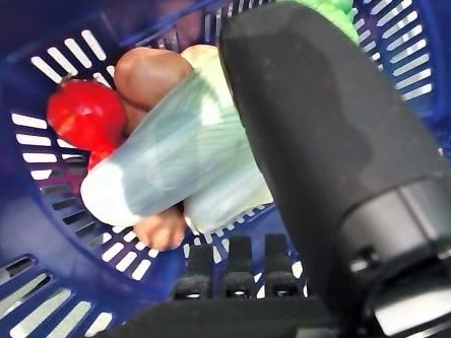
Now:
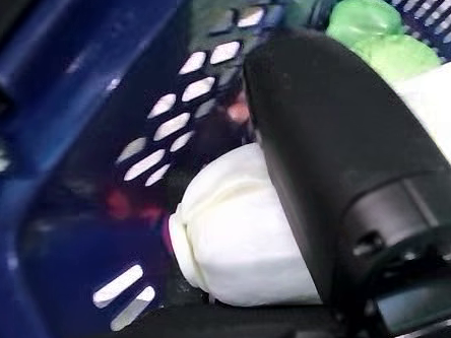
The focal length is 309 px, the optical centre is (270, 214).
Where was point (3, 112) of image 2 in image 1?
out of view
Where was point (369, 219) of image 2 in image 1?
moved
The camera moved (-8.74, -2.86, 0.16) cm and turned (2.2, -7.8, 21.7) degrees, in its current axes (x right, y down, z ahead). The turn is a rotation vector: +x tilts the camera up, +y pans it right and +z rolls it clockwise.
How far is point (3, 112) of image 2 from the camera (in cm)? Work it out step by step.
Match in image 1: out of view, so can't triangulate
Estimated depth ≈ 10.7 cm
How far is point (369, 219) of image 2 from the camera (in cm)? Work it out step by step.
Match in image 1: it moved, so can't triangulate
Estimated depth ≈ 5.4 cm
